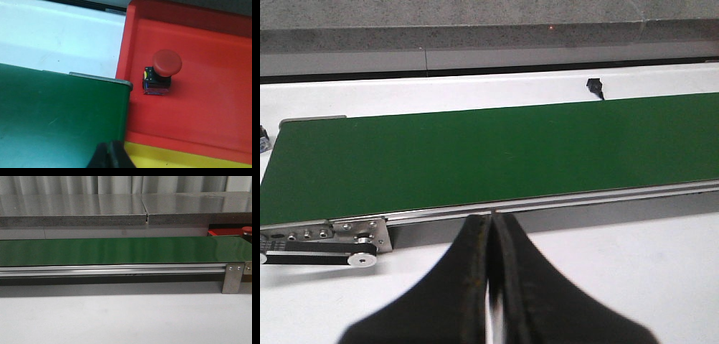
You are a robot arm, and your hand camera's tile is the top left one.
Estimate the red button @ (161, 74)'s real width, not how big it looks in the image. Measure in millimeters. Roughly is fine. 37 millimeters.
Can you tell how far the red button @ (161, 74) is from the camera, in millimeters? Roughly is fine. 290 millimeters.
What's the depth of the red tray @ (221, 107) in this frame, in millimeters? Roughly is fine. 355 millimeters.
